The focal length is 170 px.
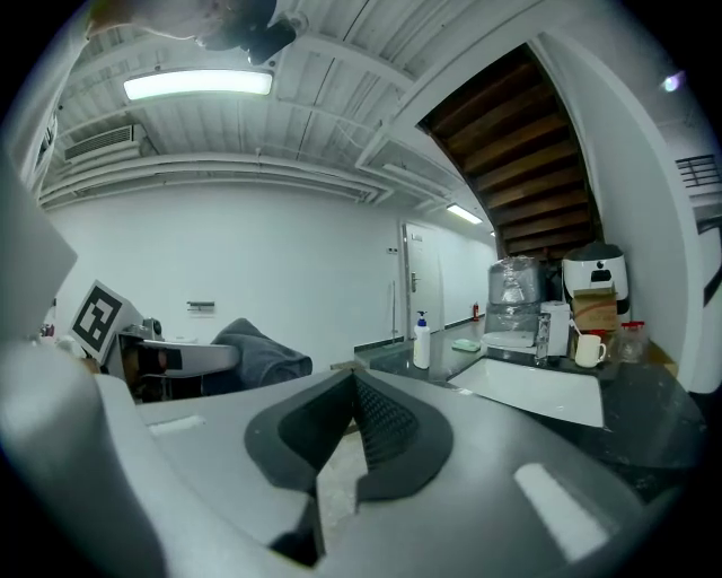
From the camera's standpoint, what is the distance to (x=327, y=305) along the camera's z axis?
2.129m

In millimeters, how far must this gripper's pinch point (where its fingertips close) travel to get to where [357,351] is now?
2312

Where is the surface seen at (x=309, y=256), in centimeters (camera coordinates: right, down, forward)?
(-60.8, -35.7, 207.0)

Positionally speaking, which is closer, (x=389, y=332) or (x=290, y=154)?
(x=290, y=154)

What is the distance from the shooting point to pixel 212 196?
153.5 cm

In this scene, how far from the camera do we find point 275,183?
6.256 feet

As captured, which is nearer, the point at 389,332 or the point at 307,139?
the point at 307,139

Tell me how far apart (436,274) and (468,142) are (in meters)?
2.279

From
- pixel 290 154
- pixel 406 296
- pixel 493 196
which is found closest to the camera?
pixel 493 196

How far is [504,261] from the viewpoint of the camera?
1.294m

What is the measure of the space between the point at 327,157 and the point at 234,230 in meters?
1.480

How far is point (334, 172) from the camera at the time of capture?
1.756 metres

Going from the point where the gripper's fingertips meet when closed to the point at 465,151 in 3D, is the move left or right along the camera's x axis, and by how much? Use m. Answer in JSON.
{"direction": "right", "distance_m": 1.105}

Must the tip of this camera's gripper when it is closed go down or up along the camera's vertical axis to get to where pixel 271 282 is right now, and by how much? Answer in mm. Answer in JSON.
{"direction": "up", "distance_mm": 83}

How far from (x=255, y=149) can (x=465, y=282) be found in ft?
14.905

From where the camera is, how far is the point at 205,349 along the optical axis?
0.406 feet

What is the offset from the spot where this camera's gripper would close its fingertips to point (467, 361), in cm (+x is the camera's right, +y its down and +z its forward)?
(41.7, 23.4, 43.9)

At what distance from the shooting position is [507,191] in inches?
55.04

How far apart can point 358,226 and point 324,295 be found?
1.122 m

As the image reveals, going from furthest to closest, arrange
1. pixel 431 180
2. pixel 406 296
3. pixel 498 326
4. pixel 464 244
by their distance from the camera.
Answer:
1. pixel 464 244
2. pixel 406 296
3. pixel 431 180
4. pixel 498 326

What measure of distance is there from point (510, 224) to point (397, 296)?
191.3cm

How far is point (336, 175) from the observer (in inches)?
71.45

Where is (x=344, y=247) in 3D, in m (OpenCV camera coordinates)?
(-0.188, -0.516, 2.298)

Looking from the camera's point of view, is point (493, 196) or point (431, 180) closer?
point (493, 196)

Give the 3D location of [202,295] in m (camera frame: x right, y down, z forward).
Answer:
(-1.687, 0.106, 1.468)

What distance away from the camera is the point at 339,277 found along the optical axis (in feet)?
7.315

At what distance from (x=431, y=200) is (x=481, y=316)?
331.2cm
